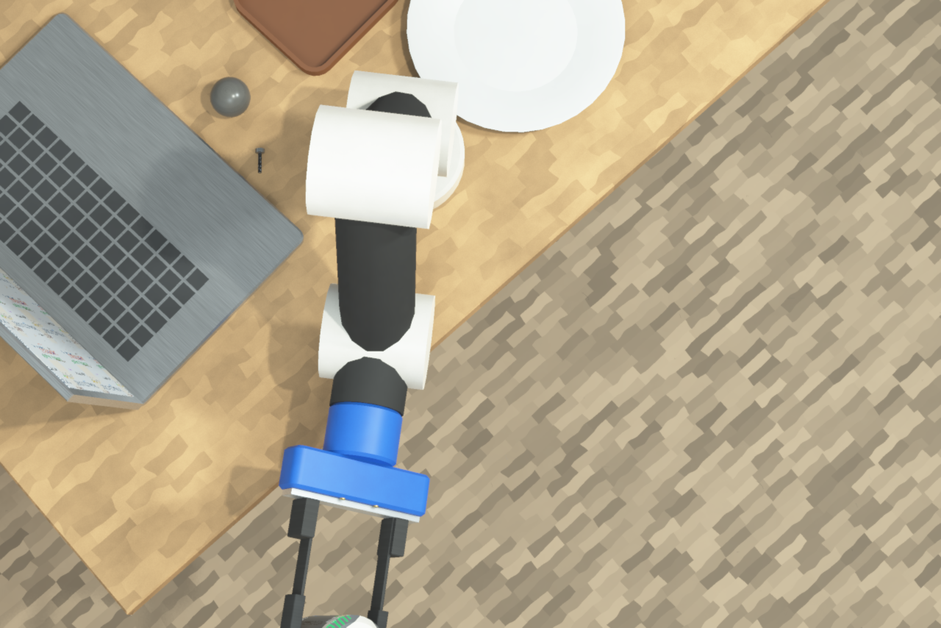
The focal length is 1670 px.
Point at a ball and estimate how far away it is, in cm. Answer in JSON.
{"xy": [230, 96], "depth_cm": 162.7}
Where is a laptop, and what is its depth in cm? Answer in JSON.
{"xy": [117, 225], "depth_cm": 163.1}
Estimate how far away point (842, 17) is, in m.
2.59
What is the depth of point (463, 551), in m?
2.44
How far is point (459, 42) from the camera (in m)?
1.67
